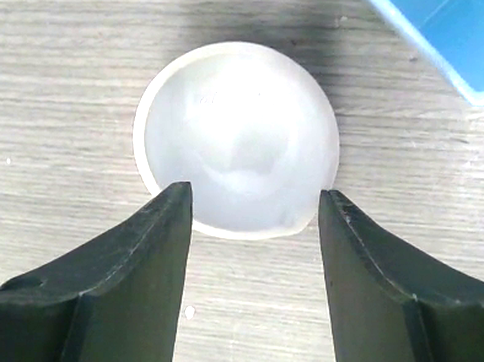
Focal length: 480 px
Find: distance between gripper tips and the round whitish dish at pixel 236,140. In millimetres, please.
Approx. 25 millimetres

